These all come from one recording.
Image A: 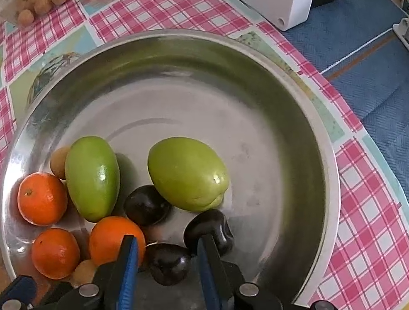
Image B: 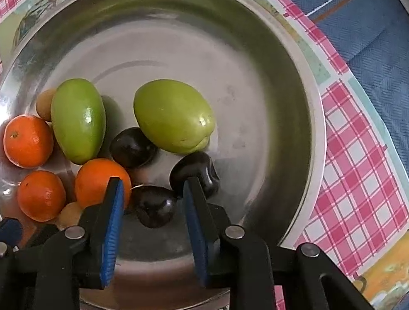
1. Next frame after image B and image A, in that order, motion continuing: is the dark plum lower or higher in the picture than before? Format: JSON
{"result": "lower"}
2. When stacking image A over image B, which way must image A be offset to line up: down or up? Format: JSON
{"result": "up"}
